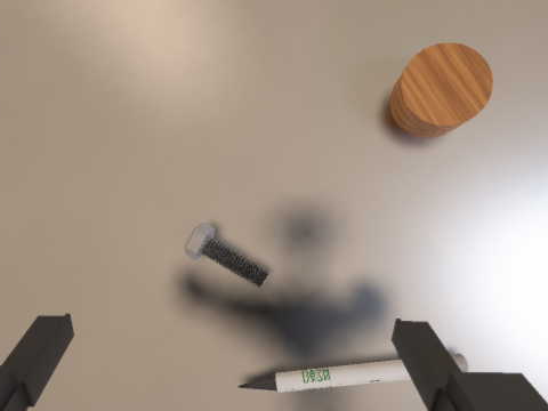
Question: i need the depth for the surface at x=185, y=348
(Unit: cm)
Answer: about 18.4 centimetres

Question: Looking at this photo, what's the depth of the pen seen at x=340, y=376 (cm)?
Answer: about 17.0 centimetres

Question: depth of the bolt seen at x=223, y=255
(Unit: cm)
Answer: about 17.4 centimetres

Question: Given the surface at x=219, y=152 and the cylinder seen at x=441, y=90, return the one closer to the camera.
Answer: the cylinder seen at x=441, y=90

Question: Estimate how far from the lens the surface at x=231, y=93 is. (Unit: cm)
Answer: about 19.0 centimetres

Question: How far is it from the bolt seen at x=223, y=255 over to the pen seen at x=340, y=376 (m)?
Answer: about 0.074 metres

